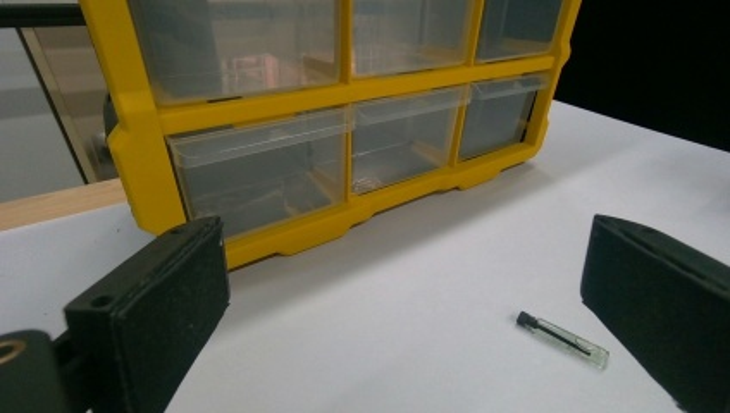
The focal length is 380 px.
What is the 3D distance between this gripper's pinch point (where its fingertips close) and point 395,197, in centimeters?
21.5

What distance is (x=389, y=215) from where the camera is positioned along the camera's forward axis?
1.095 ft

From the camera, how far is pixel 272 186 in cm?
25.7

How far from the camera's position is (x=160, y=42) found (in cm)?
18.5

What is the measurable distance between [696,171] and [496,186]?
258 mm

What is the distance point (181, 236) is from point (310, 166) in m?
0.189

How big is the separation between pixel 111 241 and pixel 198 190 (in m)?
0.123

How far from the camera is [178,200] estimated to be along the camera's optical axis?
213 millimetres

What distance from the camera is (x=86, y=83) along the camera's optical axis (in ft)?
3.600

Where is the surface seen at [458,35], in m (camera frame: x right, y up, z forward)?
(0.074, 0.137, 0.296)

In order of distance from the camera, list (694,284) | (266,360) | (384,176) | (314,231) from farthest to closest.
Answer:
(384,176) → (314,231) → (266,360) → (694,284)

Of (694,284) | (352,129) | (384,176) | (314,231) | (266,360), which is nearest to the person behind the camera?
(694,284)

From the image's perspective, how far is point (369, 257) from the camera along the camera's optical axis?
0.288 meters

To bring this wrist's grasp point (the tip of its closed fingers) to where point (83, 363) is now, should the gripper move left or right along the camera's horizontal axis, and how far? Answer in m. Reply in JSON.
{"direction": "left", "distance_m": 0.051}

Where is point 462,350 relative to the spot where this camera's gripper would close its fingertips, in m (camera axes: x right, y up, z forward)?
(0.048, -0.078, 0.108)

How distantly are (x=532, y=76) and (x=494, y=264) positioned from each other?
7.89 inches

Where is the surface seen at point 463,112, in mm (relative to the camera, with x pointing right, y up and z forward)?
(89, 85, 339)

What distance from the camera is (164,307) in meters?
0.066

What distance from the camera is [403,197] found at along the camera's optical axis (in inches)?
13.12

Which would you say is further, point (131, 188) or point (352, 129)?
point (352, 129)

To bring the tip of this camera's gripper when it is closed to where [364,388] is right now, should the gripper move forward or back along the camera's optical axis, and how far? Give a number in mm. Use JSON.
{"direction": "forward", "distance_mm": 86}

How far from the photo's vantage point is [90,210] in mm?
323

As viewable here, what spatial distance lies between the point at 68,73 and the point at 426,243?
48.95 inches

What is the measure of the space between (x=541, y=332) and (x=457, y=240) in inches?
3.91

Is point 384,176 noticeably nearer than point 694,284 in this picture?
No

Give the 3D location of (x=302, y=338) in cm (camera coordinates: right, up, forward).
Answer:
(-3.8, -7.9, 22.4)
